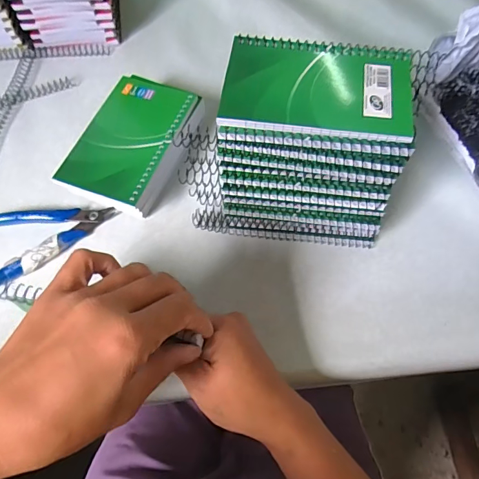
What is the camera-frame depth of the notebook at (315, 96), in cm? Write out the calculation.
Edges: (224, 80), (412, 97)
True size across the view ≈ 13.3 cm
Apparent size = √((412 − 224)² + (97 − 80)²) = 189 px
Focal length ≈ 400 px
Depth = focal length × true size ÷ apparent size = 400 × 13.3 ÷ 189 = 28.1 cm
